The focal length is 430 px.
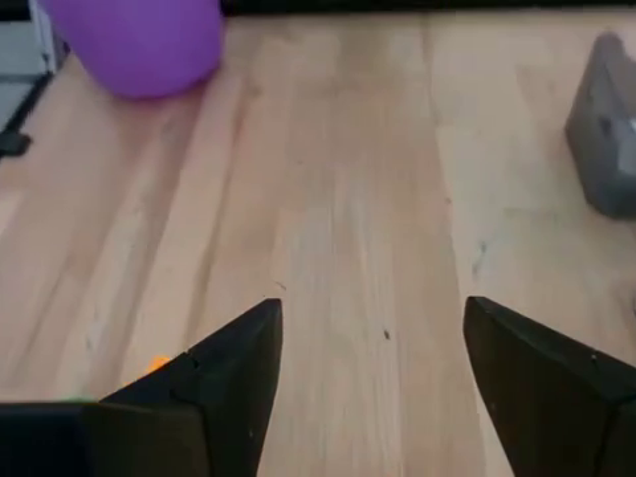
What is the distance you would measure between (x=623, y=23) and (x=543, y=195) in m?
0.30

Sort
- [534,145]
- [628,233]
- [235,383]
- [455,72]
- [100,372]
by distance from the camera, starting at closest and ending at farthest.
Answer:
[235,383]
[100,372]
[628,233]
[534,145]
[455,72]

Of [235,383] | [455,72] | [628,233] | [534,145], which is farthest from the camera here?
[455,72]

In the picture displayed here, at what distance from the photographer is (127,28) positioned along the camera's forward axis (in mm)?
372

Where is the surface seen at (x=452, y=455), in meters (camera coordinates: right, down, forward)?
(0.081, 0.130, 0.252)

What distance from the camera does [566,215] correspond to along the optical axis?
0.34m

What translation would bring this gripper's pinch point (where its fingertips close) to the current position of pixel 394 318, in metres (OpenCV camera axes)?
(0.041, 0.037, 0.194)

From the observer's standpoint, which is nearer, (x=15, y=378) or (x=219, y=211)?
(x=15, y=378)

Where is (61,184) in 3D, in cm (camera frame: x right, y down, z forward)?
(-23.3, -4.9, 39.4)

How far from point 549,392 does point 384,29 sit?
0.52 m

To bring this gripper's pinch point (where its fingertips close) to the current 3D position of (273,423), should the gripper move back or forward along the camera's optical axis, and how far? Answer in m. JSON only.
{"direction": "forward", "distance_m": 0.160}

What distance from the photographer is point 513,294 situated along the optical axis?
307mm

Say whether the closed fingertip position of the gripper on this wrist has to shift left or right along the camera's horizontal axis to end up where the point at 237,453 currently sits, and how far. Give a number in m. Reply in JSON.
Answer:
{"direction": "left", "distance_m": 0.027}

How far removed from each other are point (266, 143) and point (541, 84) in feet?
0.95

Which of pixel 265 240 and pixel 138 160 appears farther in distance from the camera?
pixel 138 160

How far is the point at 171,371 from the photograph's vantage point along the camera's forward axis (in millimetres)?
67

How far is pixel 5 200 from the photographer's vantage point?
1.274 feet

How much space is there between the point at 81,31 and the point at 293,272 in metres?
0.28

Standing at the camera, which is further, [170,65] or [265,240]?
[170,65]

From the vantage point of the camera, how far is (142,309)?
0.32 meters

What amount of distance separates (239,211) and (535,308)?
24.2cm

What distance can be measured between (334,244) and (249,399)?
266 mm

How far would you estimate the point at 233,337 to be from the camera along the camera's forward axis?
3.19 inches

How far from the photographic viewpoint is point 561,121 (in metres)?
0.40

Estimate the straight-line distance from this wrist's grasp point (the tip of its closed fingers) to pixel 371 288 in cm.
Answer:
21.0

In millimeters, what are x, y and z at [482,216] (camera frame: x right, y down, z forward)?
(135, -18, 346)

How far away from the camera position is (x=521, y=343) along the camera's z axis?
0.08 metres
